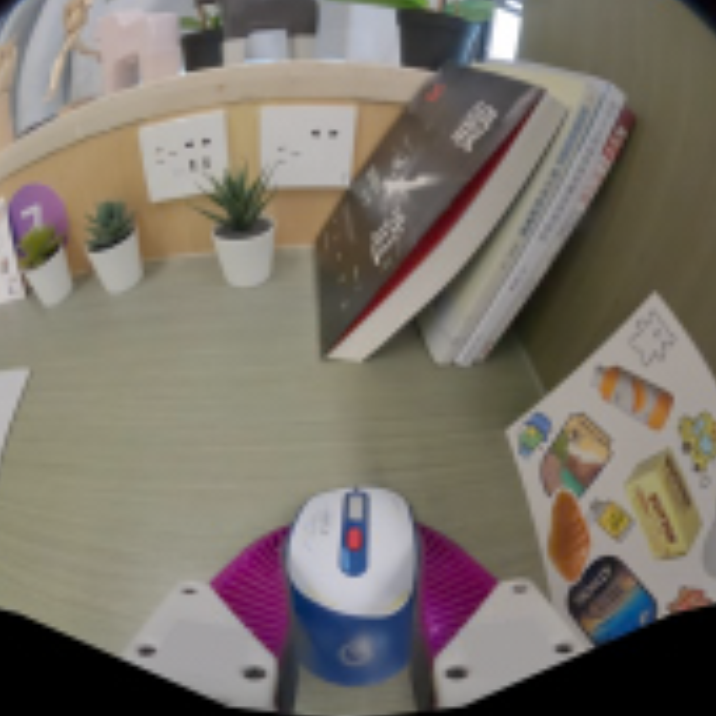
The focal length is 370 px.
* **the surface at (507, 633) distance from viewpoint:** 6.6 centimeters
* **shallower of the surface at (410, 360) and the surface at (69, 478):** the surface at (69, 478)
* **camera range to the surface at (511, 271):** 26.9 centimeters
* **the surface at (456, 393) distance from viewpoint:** 32.9 centimeters
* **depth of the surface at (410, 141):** 30.4 centimeters
